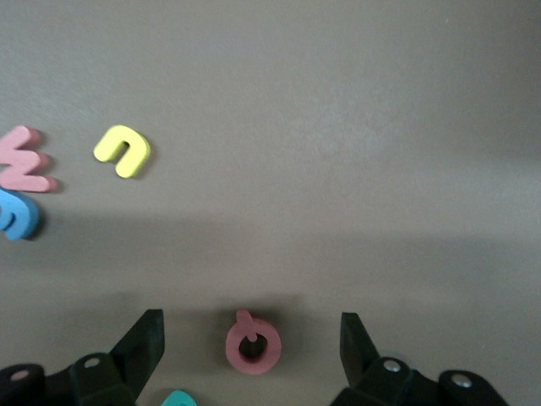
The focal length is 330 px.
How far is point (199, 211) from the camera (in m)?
0.19
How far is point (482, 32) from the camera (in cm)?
19.3
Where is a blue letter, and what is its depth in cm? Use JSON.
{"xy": [15, 216], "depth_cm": 17.4}
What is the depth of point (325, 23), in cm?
18.4
